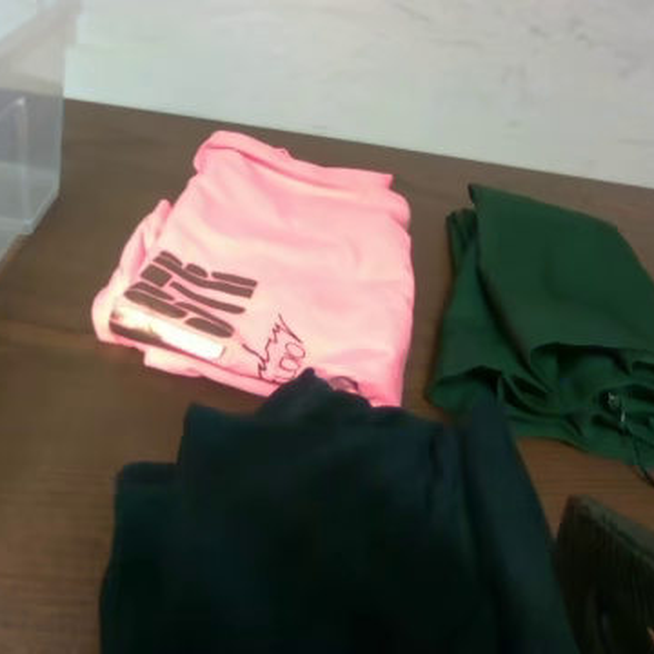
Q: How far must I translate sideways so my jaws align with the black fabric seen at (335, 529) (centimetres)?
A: Right by 2.9 cm.
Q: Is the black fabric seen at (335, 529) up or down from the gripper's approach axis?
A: Down.
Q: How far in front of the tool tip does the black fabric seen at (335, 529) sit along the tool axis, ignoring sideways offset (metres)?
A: 0.115 m.
